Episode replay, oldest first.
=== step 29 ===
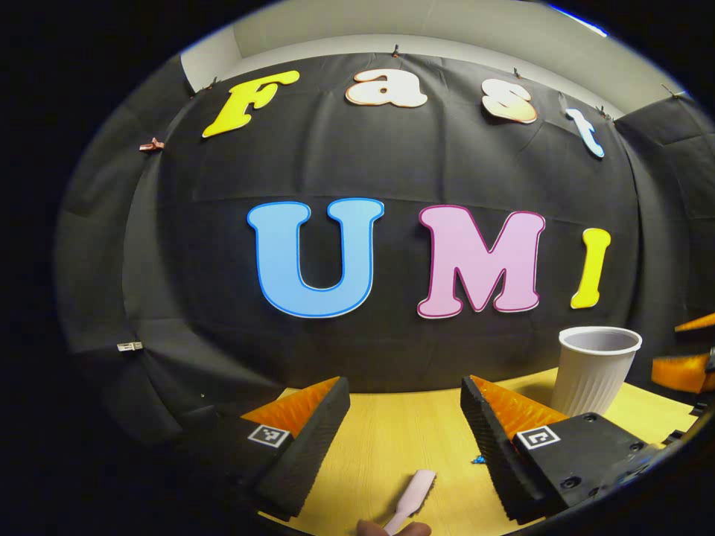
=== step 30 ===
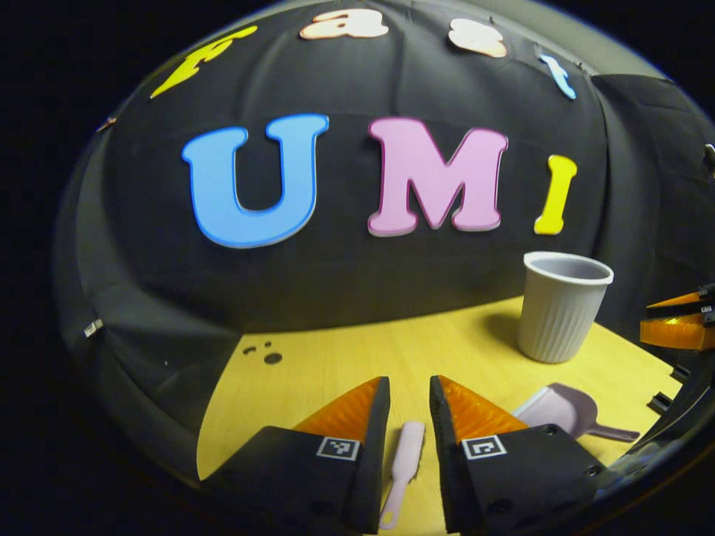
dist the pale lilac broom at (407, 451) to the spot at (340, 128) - 64.3 centimetres
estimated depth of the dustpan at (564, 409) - 22.9 centimetres
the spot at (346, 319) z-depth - 64.2 centimetres
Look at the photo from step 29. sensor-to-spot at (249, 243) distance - 52.5 centimetres
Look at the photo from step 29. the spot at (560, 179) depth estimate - 46.0 centimetres
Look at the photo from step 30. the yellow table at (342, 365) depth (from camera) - 50.7 centimetres
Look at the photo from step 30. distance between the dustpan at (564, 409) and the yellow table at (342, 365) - 48.6 centimetres
